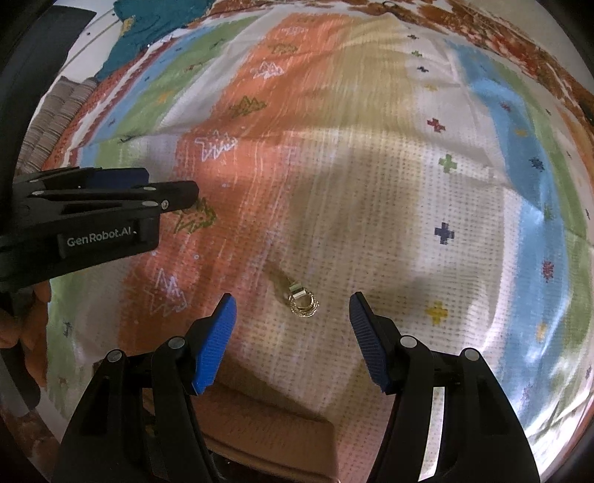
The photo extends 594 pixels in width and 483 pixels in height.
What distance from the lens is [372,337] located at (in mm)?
84

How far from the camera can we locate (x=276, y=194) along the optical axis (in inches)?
6.56

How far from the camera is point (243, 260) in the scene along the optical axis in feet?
0.504

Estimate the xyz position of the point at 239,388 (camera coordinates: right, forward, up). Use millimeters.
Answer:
(-38, 128, -97)

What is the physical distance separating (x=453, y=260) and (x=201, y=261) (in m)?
0.180

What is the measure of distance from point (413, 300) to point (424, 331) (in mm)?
22

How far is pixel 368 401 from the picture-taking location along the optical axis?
0.112 meters

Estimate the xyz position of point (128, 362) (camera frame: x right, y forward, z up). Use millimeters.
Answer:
(-64, 61, -46)

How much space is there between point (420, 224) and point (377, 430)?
141mm

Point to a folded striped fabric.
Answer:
(56, 112)

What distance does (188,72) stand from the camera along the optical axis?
243 mm

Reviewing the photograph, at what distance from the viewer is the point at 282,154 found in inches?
6.54

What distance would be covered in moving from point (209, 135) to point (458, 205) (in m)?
0.214

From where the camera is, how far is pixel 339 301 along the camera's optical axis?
0.453ft

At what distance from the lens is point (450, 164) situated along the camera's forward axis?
0.141 metres

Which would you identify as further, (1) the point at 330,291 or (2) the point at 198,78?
(2) the point at 198,78

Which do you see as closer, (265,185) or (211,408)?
(211,408)

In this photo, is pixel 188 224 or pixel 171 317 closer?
pixel 171 317
